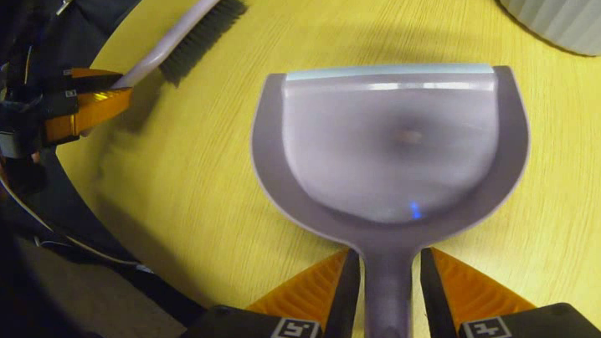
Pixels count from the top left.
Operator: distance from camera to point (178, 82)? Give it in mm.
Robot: Around 288 millimetres.
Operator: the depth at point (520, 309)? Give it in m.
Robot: The camera is 0.061 metres from point (520, 309).
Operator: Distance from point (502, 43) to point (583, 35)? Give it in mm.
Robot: Approximately 81 millimetres.
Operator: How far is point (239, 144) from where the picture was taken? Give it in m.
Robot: Roughly 0.235 metres.
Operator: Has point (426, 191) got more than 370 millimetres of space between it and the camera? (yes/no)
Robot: No.
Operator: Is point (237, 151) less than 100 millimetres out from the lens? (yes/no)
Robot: No.
